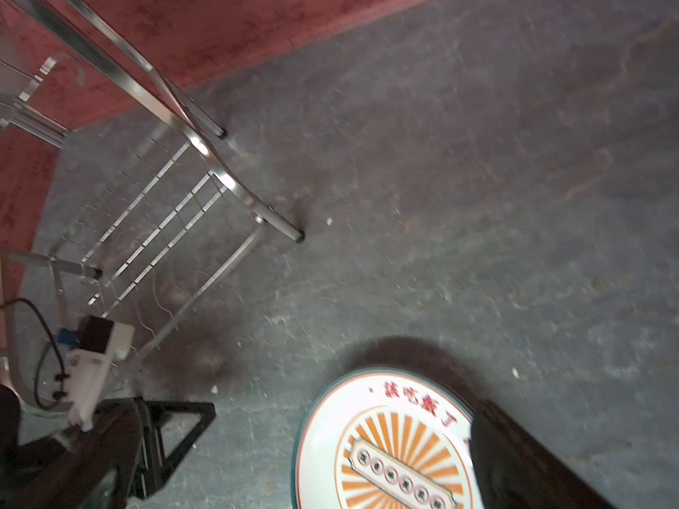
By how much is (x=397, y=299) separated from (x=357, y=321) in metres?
0.048

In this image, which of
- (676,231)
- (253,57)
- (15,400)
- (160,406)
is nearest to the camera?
(15,400)

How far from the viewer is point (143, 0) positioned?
449mm

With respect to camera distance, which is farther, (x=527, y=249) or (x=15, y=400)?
(x=527, y=249)

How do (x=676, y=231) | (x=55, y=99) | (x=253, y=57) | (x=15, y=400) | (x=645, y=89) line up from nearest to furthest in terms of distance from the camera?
(x=15, y=400) < (x=676, y=231) < (x=645, y=89) < (x=253, y=57) < (x=55, y=99)

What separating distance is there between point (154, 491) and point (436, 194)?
369 mm

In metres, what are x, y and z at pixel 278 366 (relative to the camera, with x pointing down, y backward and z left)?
(0.121, -0.394, 0.073)

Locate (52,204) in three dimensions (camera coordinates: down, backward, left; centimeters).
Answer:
(-9.9, -64.5, 61.0)

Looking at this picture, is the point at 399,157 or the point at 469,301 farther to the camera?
the point at 399,157

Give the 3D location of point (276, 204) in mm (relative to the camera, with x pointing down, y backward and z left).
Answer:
(-64, -450, 88)

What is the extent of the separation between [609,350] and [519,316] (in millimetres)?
63

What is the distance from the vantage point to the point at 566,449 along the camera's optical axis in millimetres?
301

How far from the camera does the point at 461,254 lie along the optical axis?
14.18 inches

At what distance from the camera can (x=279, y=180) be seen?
0.459m

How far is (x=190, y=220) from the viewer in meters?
0.498

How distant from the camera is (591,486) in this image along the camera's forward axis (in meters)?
0.292

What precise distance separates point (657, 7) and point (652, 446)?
37.4cm

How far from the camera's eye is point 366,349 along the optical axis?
14.52 inches

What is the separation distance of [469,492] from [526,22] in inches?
17.62

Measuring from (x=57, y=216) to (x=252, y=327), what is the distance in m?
0.541

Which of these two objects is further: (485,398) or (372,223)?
(372,223)

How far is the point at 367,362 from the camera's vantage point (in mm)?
365

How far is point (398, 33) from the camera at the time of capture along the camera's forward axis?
0.451m
